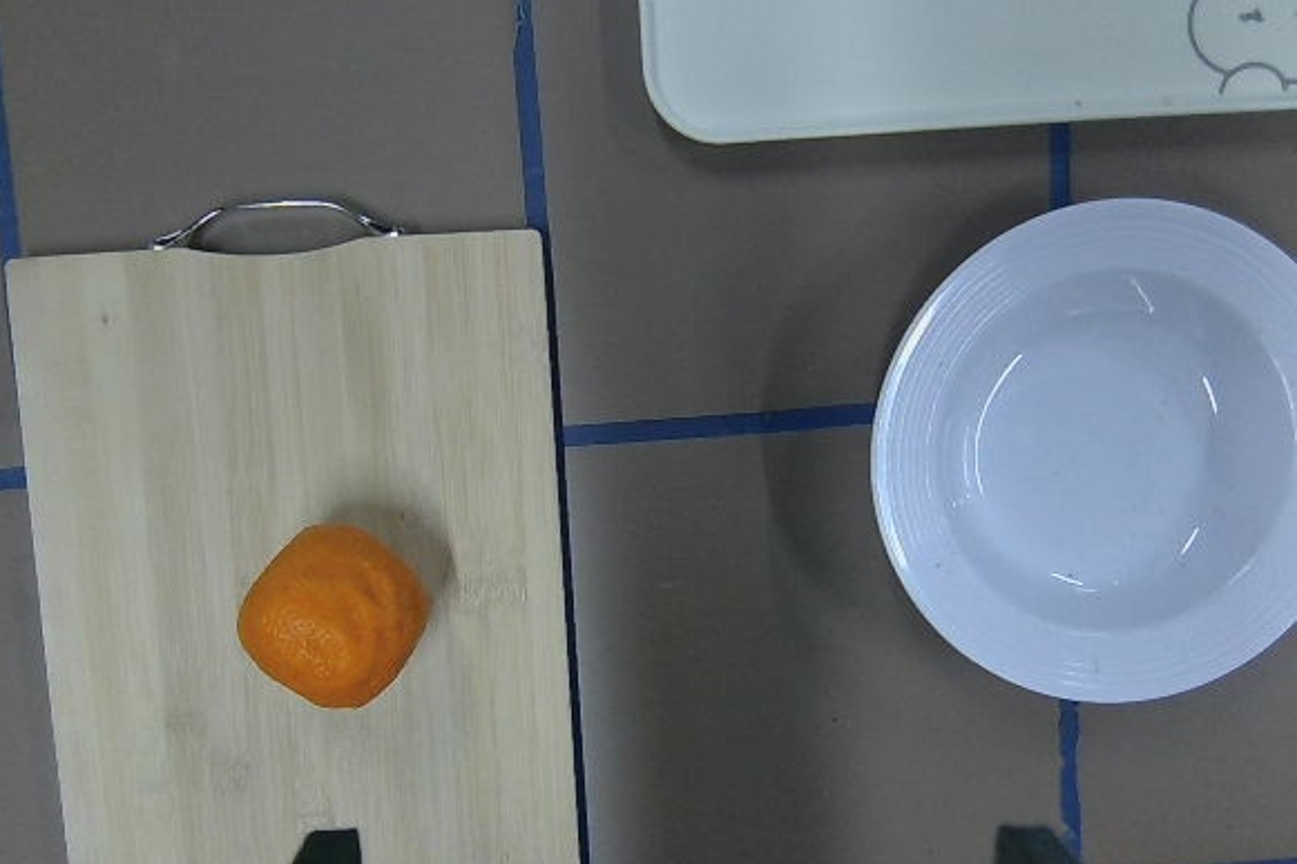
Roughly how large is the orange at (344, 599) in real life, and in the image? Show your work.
Real size ≈ 7.1 cm
Edges: (287, 686), (383, 542)
Apparent size = √((383 − 287)² + (686 − 542)²) = 173 px
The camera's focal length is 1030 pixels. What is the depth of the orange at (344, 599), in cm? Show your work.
Depth = focal length × real size ÷ apparent size = 1030 × 7.1 ÷ 173 = 42.3 cm
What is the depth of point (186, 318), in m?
0.459
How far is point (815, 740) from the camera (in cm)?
49.8
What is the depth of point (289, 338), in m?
0.461
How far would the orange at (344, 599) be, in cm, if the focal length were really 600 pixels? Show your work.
Depth = focal length × real size ÷ apparent size = 600 × 7.1 ÷ 173 = 24.6 cm
